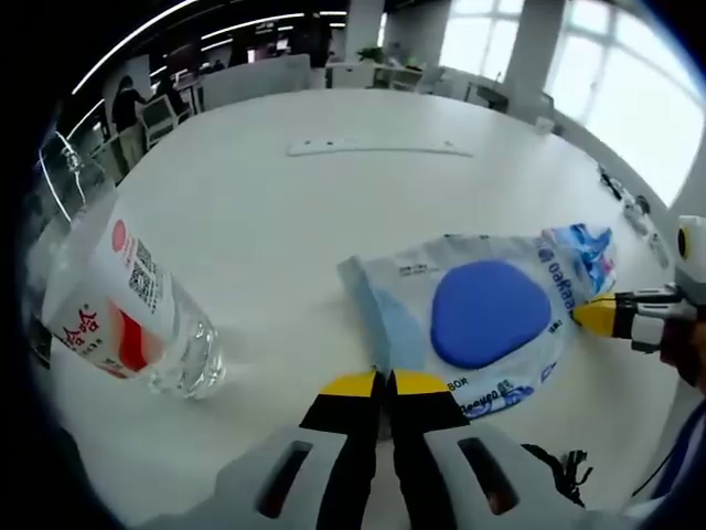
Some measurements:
In this image, the depth of point 532,433 is roughly 103 mm.
distance from point 311,197 to point 415,310 is roughly 152 mm
Of point 261,127 and point 264,335, the camera is farther from point 261,127.
Relative to the camera, point 293,311 sits at a depth of 144 mm.
Point 400,342 appears at a camera distance of 128 mm.
The distance from the camera to point 311,197 is 218 mm.
From where the picture was taken, point 415,310 is about 143 mm away.
Going straight from point 293,311 to point 532,433 covers 184 mm.
